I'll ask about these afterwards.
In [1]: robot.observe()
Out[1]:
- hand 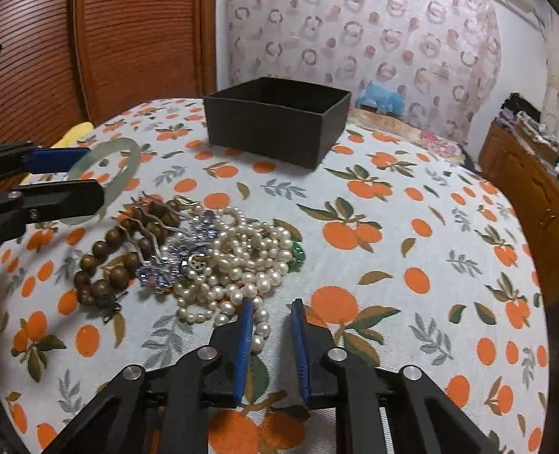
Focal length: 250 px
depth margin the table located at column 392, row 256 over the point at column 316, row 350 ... 81 millimeters
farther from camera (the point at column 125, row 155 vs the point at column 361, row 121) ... the point at column 361, row 121
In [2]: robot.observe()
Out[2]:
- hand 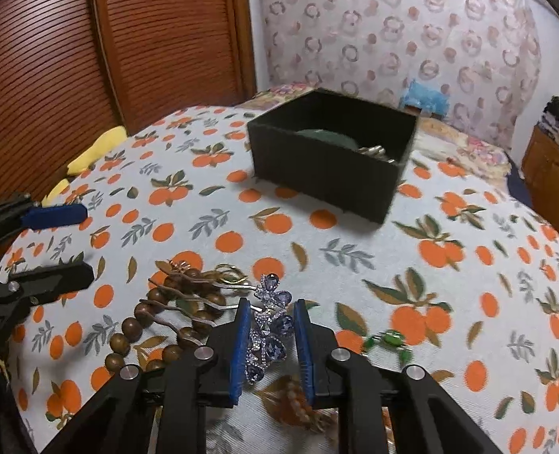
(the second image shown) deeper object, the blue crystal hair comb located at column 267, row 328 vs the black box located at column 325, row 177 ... the black box
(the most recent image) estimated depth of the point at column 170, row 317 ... 139 millimeters
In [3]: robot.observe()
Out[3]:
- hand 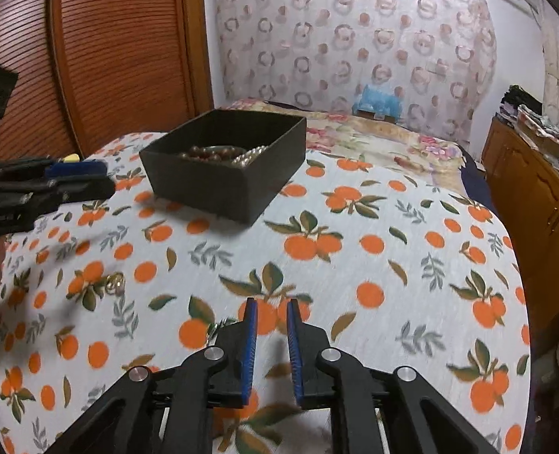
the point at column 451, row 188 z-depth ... 788 millimeters
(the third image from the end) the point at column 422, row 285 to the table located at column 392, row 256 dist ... 30 millimeters
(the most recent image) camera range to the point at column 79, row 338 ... 125 millimeters
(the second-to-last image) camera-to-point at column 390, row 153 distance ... 247 millimeters
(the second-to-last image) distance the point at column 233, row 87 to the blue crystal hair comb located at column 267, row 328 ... 1367 millimeters
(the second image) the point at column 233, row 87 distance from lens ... 1184 millimeters
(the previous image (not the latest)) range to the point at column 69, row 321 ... 132 millimeters
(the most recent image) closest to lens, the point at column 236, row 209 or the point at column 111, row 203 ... the point at column 236, row 209
